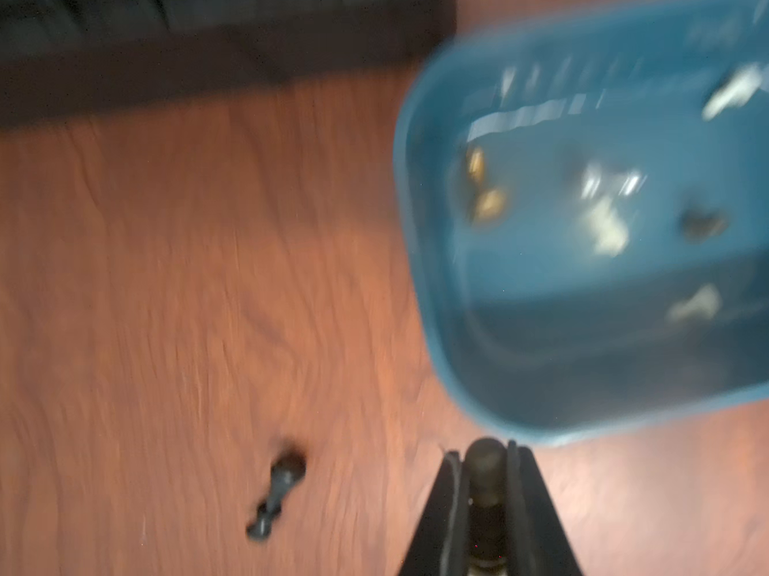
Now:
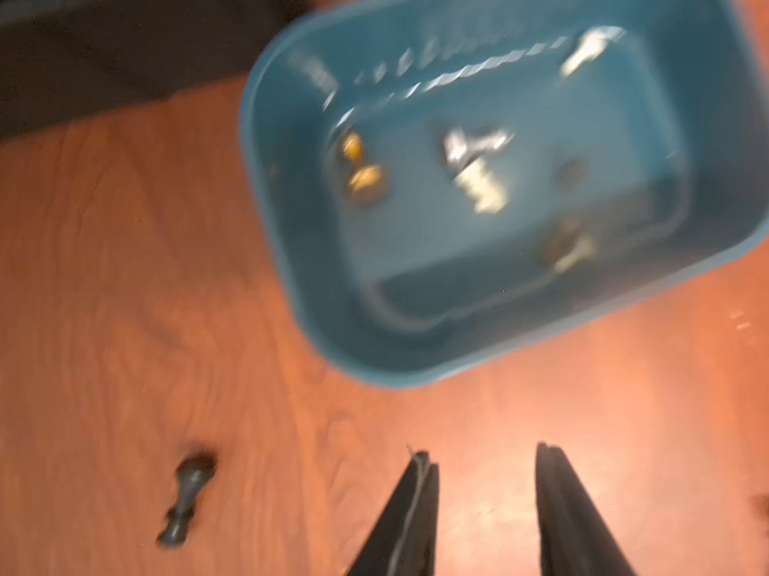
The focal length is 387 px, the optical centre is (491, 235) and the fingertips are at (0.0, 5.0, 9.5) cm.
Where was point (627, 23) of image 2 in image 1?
out of view
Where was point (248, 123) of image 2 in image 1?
[403, 137]
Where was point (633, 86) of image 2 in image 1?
out of view
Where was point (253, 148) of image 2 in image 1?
[404, 161]
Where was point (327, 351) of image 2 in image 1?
[441, 373]
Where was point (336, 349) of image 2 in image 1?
[449, 373]
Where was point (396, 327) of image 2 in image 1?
[495, 358]
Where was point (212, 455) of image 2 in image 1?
[303, 455]
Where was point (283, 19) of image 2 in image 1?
[433, 26]
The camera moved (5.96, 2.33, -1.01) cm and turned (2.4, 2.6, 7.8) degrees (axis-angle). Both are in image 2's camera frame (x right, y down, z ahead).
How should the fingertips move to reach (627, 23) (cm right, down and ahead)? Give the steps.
Same point in image 1: out of view, so can't triangulate
Depth by eye ≈ 25.2 cm
Right of the camera ≈ 8.9 cm
Down from the camera ≈ -13.0 cm
From the fingertips = (right, down, depth) − fingertips = (8.9, -13.0, 25.2) − (0.0, 5.0, 9.5) = (8.9, -18.0, 15.7) cm
Between the fingers? no
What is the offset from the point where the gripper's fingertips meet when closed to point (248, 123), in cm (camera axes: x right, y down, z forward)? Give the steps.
Same point in image 1: (403, 137)
Lens distortion: small
With the camera's turn undone = (403, 137) rotated by (-2.4, -2.6, -7.8) degrees = (374, 167)
Shift in x = 374 − 248 = 126 px
Pixels from centre = 374 − 491 = -117 px
Depth = (focal length × move right − pixels from centre × move ahead) ÷ shift = (387 × 5.96 − (-117) × (-1.01)) ÷ 126 = (2306.52 − 118.17) ÷ 126 = 2188.35 ÷ 126 = 17.4 cm
Right of the camera ≈ -10.9 cm
Down from the camera ≈ -4.7 cm
From the fingertips = (right, down, depth) − fingertips = (-10.9, -4.7, 17.4) − (0.0, 5.0, 9.5) = (-10.9, -9.7, 7.9) cm
Between the fingers? no
